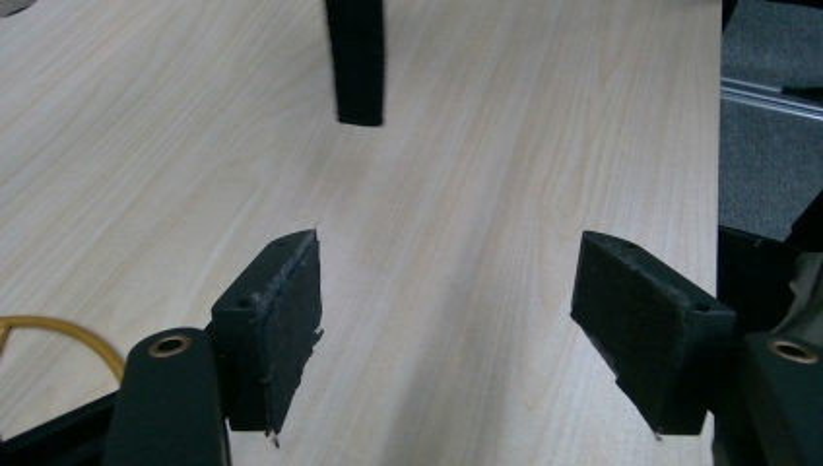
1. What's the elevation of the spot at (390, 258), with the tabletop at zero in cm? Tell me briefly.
It's 0.0 cm up.
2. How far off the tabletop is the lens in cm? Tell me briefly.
It's 18.1 cm up.
